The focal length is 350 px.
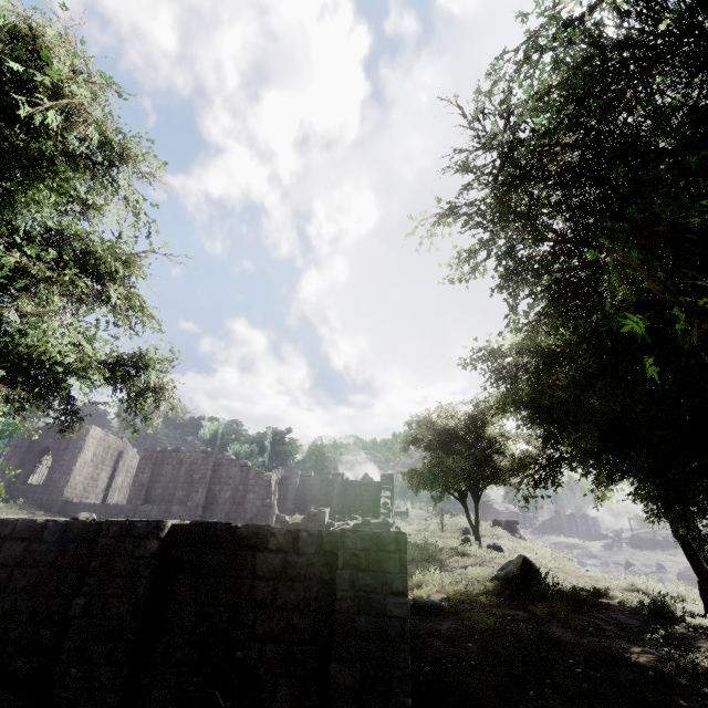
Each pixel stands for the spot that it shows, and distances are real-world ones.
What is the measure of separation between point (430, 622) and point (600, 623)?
4.41 metres

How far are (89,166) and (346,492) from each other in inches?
1359

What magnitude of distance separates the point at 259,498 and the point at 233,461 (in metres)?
3.67

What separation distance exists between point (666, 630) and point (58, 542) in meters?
15.5

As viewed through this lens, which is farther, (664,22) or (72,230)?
(72,230)

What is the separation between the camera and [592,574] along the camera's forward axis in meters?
16.8

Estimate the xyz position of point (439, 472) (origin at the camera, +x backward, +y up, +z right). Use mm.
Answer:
(-23844, -8010, 5775)

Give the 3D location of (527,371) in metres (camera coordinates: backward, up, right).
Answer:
(-7.76, -0.38, 3.79)

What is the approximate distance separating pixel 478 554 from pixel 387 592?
47.6 feet

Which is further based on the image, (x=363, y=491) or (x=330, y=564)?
(x=363, y=491)

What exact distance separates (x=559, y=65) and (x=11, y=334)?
7.80 metres

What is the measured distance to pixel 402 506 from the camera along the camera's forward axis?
58.8 metres

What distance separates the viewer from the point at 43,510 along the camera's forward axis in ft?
86.3

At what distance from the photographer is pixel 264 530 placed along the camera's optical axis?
24.1ft

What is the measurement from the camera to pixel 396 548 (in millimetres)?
6664

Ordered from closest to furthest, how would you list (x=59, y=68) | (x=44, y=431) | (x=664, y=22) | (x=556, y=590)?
(x=664, y=22)
(x=59, y=68)
(x=556, y=590)
(x=44, y=431)

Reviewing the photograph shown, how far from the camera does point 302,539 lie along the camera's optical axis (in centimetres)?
721

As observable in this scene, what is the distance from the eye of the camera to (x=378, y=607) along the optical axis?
6258 mm

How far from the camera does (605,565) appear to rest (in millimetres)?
51438

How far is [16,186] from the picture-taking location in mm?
4797

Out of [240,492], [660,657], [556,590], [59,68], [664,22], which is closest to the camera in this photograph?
[664,22]

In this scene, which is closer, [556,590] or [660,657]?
[660,657]

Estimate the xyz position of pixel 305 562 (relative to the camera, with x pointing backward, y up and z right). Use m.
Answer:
(-7.01, -4.13, -0.95)
